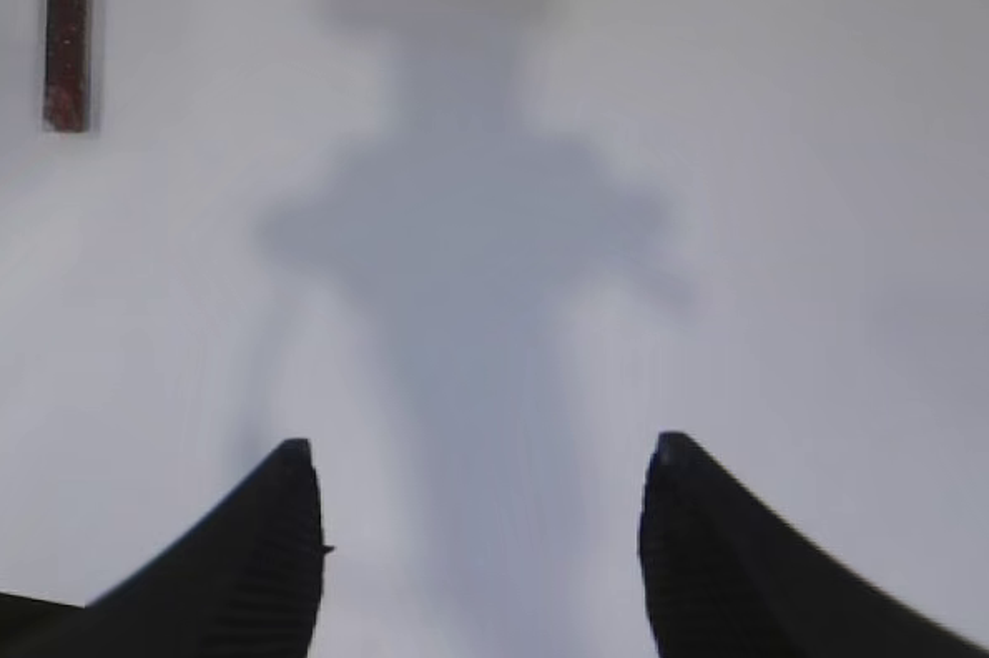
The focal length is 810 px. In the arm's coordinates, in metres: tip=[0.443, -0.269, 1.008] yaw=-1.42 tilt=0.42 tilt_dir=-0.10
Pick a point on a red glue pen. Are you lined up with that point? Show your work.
Red glue pen: pixel (67, 22)
Going straight down, the gripper lands at: (408, 338)
Gap right in the picture ~ -0.134 m
Gap up in the picture ~ 0.126 m
Picture right, in the arm's axes = (cos(yaw), sin(yaw)) = (cos(-1.42), sin(-1.42)) = (0.150, -0.989)
Picture up, in the arm's axes = (-sin(yaw), cos(yaw)) = (0.989, 0.150)
Move = gap right * picture right + gap up * picture up = -0.134 * (0.150, -0.989) + 0.126 * (0.989, 0.150) = (0.105, 0.151) m
New position = tip + move = (0.443, -0.269) + (0.105, 0.151) = (0.548, -0.118) m
Length of the move = sqrt(0.105**2 + 0.151**2) = 0.184 m
Lined up (within 0.02 m)? 0.184 >= 0.02, so no
